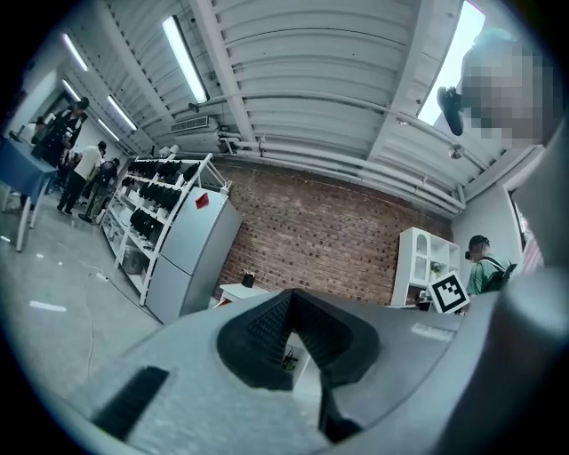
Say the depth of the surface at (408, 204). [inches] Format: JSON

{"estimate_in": 70.1}

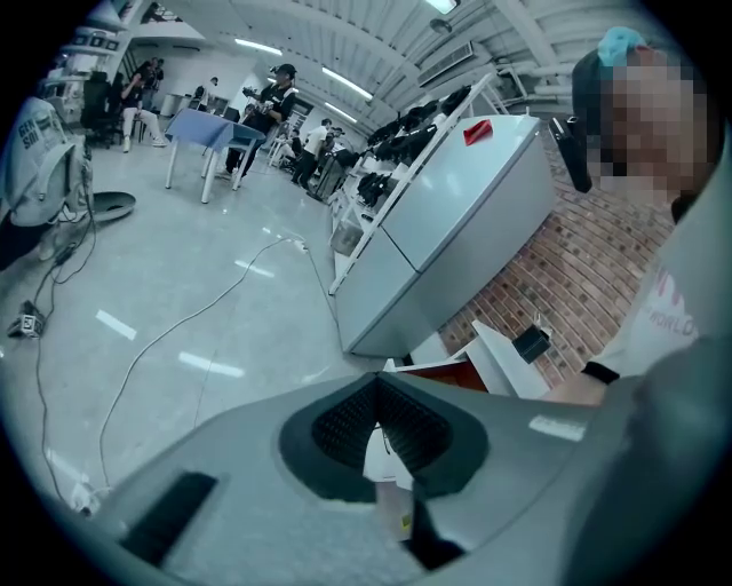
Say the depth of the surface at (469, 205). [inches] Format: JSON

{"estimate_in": 22.7}

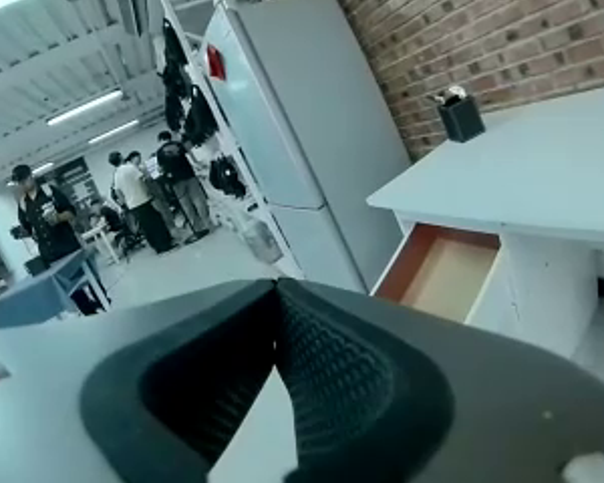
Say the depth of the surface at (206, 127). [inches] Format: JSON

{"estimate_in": 61.7}

